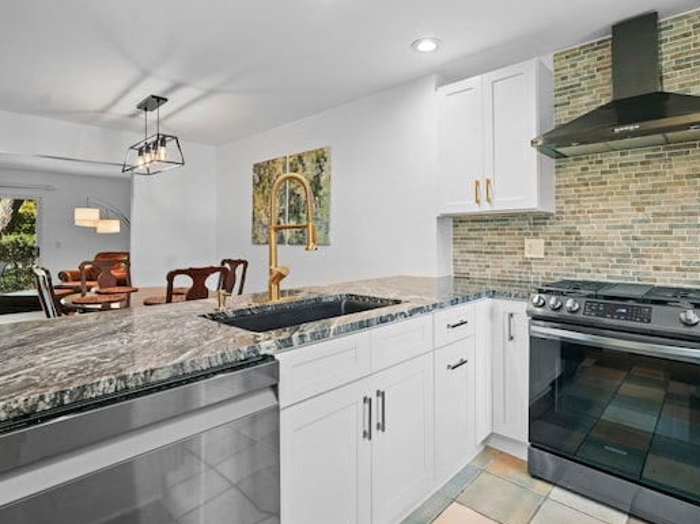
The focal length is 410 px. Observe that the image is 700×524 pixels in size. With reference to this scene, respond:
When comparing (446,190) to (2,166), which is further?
(2,166)

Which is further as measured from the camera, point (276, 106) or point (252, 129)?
point (252, 129)

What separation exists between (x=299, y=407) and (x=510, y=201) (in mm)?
1846

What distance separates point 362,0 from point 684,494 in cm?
266

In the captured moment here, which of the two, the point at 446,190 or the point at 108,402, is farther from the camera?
the point at 446,190

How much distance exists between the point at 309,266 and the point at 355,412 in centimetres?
274

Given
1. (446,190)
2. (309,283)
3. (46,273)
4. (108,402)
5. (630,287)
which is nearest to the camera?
(108,402)

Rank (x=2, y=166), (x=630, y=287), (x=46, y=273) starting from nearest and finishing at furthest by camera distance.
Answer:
1. (x=630, y=287)
2. (x=46, y=273)
3. (x=2, y=166)

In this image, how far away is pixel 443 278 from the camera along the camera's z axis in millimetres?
2926

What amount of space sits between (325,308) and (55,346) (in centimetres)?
117

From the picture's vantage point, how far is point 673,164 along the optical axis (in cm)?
213

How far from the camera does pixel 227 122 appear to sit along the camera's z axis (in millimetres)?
4382

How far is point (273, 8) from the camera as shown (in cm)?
221

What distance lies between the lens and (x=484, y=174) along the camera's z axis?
2.62 meters

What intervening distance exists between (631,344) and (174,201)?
4.95 m

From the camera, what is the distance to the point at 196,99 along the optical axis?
12.1 feet

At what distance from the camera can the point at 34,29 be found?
2.47m

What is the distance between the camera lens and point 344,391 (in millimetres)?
1430

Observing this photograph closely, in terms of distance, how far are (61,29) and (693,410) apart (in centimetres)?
370

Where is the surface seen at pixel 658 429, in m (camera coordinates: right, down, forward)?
(1.29, 0.70, 1.68)

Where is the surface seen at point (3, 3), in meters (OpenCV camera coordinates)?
(-1.79, -1.34, 2.21)

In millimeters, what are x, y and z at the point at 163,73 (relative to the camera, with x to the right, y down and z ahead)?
(-1363, -1386, 3101)

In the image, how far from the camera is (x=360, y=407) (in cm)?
149
